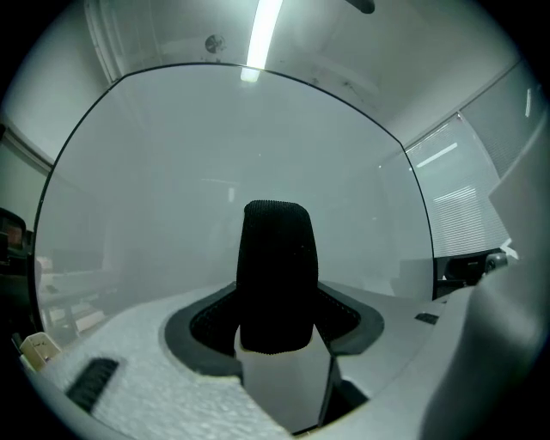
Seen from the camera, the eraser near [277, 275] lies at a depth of 9 cm.
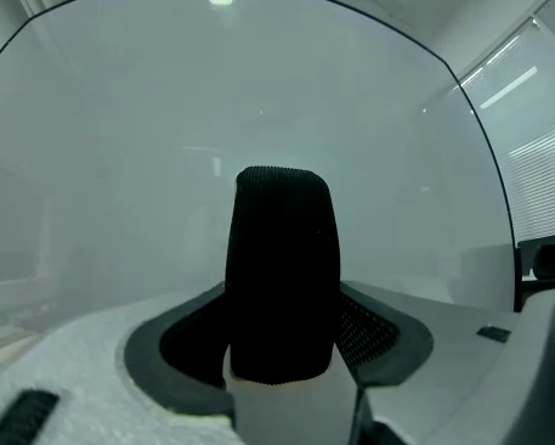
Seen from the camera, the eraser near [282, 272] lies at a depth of 9 cm.
